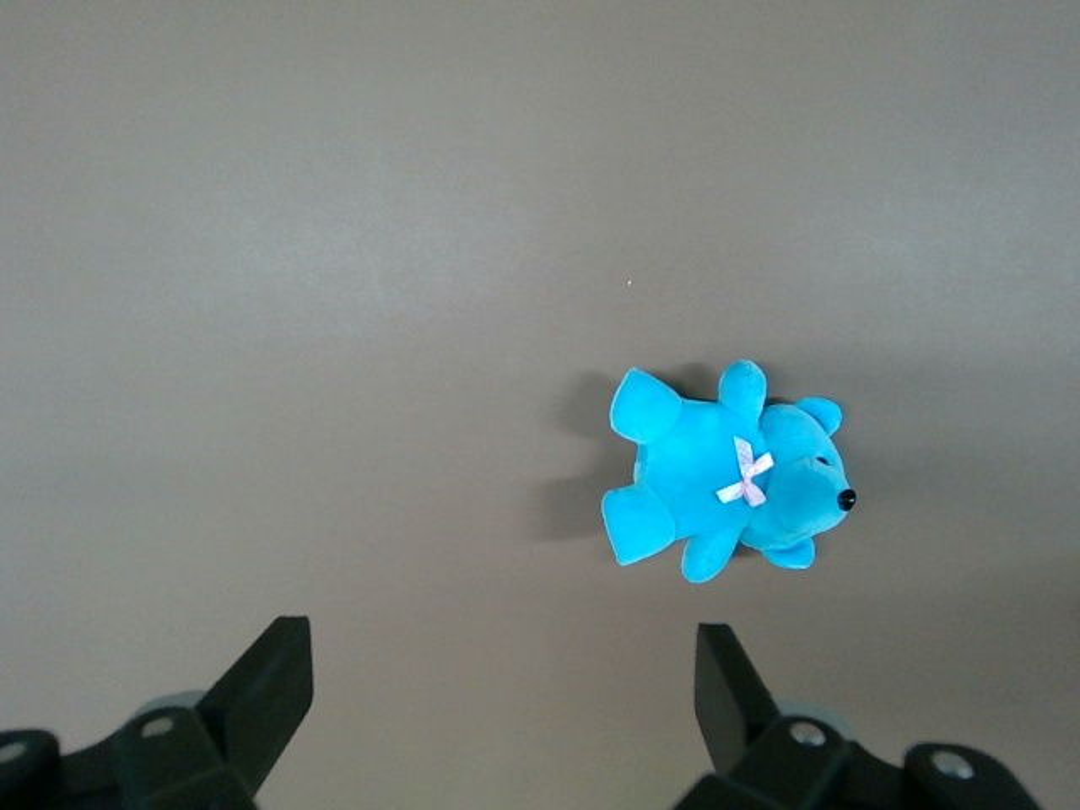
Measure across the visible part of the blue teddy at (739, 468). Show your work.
True span ≈ 15.6 cm
Edges: (633, 478), (840, 460)
Span in the image = √((840 − 633)² + (478 − 460)²) = 208 px
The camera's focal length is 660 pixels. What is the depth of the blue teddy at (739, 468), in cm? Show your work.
Depth = focal length × true span ÷ span in the image = 660 × 15.6 ÷ 208 = 49.5 cm
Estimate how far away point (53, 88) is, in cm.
51.4
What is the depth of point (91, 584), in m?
0.59
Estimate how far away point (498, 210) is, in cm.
51.9
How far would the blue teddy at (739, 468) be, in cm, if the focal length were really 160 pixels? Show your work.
Depth = focal length × true span ÷ span in the image = 160 × 15.6 ÷ 208 = 12.0 cm
